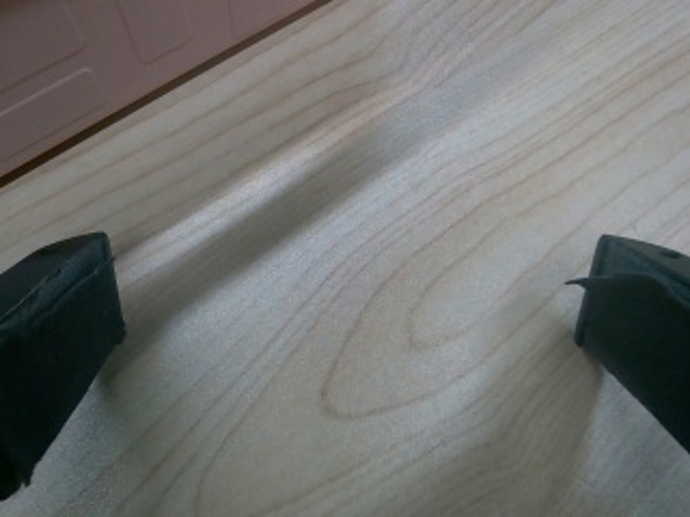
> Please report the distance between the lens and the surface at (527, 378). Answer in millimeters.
95 mm
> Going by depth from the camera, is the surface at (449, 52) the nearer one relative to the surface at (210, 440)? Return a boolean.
False
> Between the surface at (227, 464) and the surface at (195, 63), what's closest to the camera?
The surface at (227, 464)
